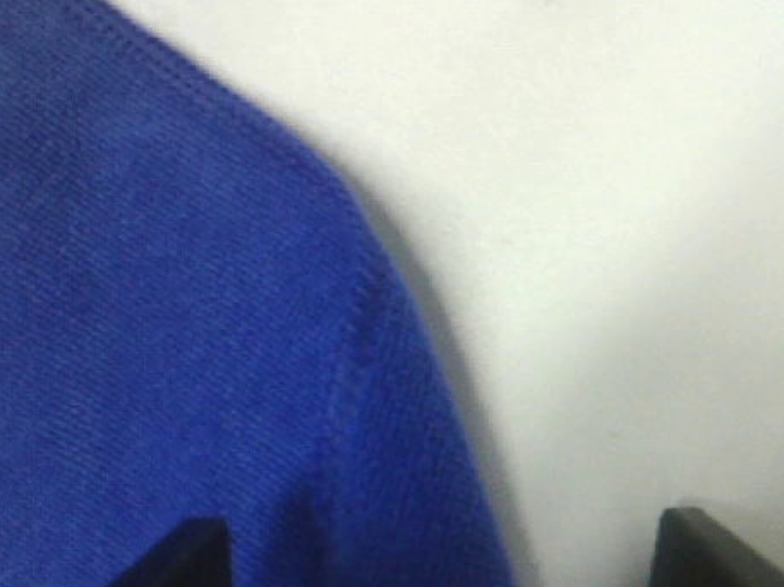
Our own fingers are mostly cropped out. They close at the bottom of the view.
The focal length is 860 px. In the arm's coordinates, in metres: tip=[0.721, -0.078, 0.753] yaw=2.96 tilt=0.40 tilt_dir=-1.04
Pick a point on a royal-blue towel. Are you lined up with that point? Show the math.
Royal-blue towel: at (153, 323)
Where the gripper would land: (444, 571)
Error right in the picture: about -0.048 m
Error up in the picture: about 0.035 m
Picture right, in the arm's axes = (cos(yaw), sin(yaw)) = (cos(2.96), sin(2.96)) = (-0.984, 0.181)
Picture up, in the arm's axes = (-sin(yaw), cos(yaw)) = (-0.181, -0.984)
Move = error right * picture right + error up * picture up = -0.048 * (-0.984, 0.181) + 0.035 * (-0.181, -0.984) = (0.041, -0.043) m
New position = tip + move = (0.721, -0.078) + (0.041, -0.043) = (0.762, -0.121) m
Distance to move = sqrt(0.041^2 + (-0.043)^2) = 0.059 m
Lined up (within 0.02 m)? 0.059 >= 0.02, so no
